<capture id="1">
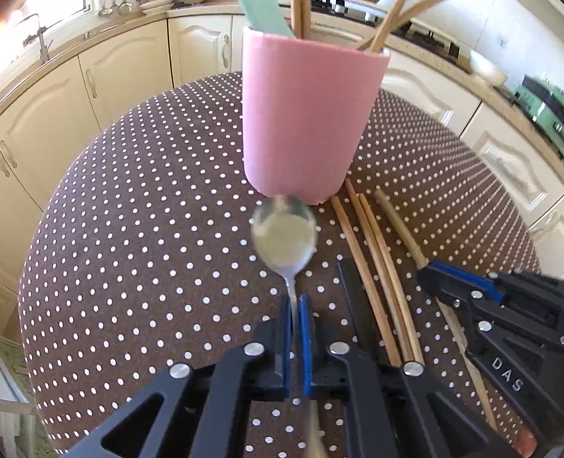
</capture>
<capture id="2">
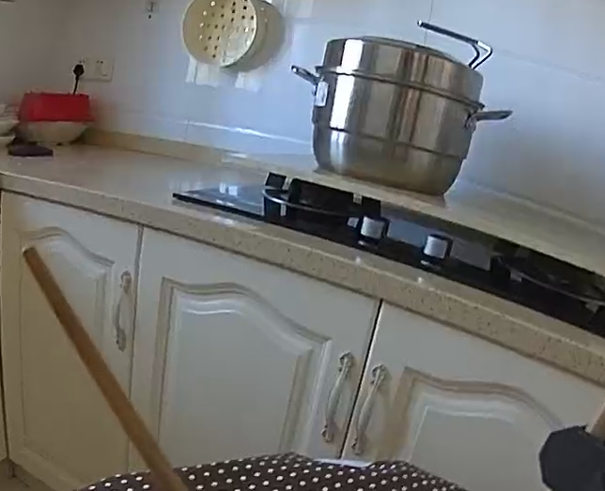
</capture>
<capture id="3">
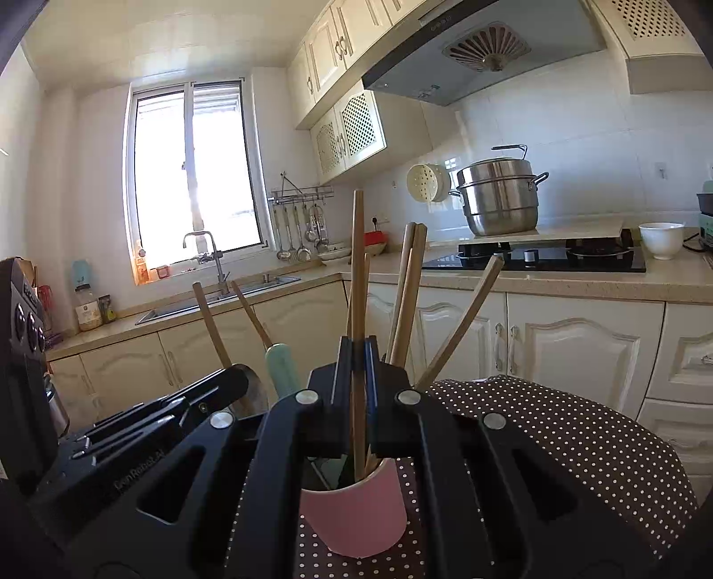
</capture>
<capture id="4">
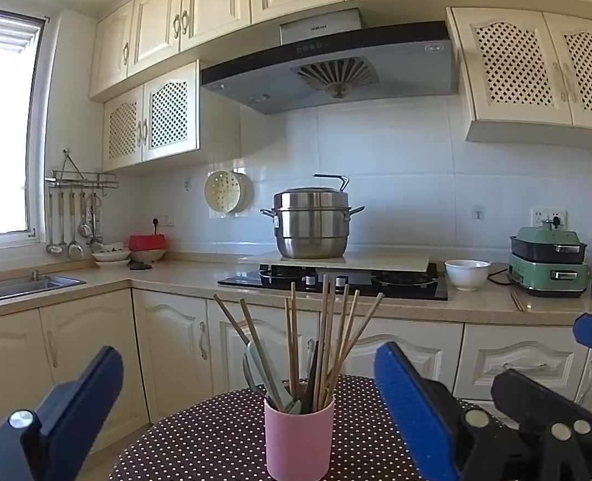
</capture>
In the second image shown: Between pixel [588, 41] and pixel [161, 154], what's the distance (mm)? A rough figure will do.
1095
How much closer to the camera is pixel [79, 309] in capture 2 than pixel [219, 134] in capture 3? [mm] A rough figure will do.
542
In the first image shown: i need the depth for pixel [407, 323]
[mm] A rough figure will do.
121
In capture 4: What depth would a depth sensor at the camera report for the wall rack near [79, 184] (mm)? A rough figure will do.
1546
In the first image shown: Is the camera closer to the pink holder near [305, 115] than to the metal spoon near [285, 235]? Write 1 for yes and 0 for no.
1
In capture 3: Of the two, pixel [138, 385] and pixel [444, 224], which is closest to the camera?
pixel [138, 385]
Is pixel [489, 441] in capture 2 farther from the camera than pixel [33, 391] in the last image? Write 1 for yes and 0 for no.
0
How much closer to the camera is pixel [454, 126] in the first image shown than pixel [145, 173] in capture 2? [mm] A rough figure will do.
725
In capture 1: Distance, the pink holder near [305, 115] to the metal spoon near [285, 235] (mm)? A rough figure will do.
67
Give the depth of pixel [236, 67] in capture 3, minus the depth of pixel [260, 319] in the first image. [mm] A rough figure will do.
1316
